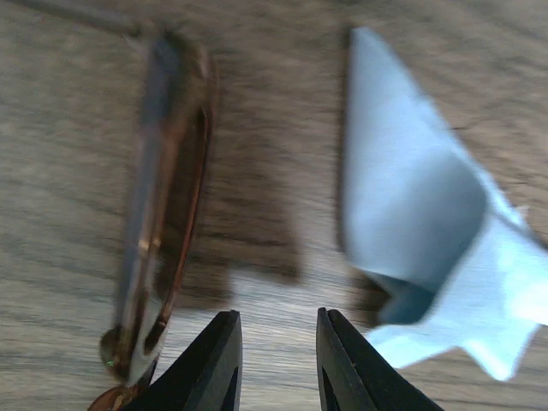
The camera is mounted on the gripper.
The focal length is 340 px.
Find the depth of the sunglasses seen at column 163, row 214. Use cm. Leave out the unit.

8.9

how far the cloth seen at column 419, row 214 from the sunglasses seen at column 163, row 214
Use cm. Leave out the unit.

7.1

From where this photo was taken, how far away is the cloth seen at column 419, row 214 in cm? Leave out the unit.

9.4

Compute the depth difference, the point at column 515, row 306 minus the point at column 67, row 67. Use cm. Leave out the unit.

4.3

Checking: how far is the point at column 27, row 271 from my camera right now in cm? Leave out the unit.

8.8

